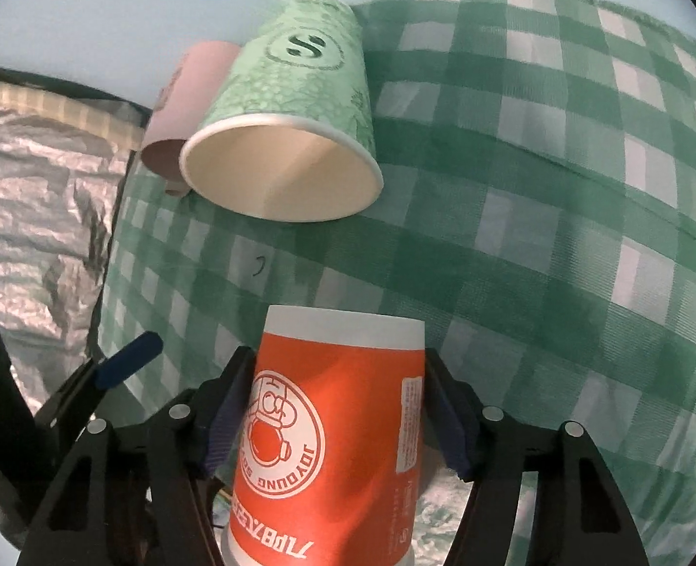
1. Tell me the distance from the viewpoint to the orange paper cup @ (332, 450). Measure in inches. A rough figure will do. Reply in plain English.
Seen from the camera, the orange paper cup @ (332, 450) lies at a depth of 3 inches.
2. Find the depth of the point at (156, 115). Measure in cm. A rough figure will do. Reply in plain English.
The point at (156, 115) sits 14 centimeters from the camera.
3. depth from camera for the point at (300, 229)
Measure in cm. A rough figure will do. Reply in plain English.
The distance between the lens and the point at (300, 229) is 17 centimeters.
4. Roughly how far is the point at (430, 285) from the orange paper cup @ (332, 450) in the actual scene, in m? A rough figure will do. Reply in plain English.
The orange paper cup @ (332, 450) lies at a distance from the point at (430, 285) of about 0.09 meters.
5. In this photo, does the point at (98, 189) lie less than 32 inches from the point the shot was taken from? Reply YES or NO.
YES
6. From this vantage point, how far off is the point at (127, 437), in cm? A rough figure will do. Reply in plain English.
Looking through the camera, the point at (127, 437) is about 6 centimeters away.
